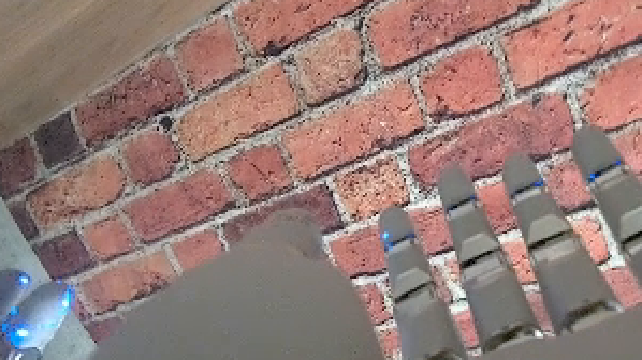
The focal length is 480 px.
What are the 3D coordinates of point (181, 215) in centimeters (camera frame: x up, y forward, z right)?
(-4.9, 75.2, -18.7)

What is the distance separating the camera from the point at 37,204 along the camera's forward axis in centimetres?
87.1

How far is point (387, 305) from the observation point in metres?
0.65

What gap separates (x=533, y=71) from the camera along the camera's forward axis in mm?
474

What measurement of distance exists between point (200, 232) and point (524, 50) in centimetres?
50.3

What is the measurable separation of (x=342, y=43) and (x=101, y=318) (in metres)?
0.62

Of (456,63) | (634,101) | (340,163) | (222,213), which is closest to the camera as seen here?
(634,101)

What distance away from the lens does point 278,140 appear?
2.107 ft

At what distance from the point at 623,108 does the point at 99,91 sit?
2.186 feet

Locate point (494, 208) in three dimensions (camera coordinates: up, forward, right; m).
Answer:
(-0.031, 0.535, 0.205)

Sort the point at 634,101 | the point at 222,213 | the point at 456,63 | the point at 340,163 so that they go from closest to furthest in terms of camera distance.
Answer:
1. the point at 634,101
2. the point at 456,63
3. the point at 340,163
4. the point at 222,213

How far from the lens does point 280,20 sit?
1.944 feet

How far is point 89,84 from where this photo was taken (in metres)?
0.72

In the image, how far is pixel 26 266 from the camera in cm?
92.6

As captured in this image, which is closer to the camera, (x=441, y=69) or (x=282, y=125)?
(x=441, y=69)

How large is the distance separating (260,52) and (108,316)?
519mm

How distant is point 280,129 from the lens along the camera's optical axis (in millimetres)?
636

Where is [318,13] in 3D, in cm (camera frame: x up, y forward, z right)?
(17.0, 56.7, 0.4)

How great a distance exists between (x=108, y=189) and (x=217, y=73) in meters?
0.27

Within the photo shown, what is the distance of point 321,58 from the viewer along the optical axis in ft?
1.91

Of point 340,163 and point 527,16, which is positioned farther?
point 340,163

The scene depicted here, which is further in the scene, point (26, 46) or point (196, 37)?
point (196, 37)

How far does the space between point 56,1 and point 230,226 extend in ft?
1.11
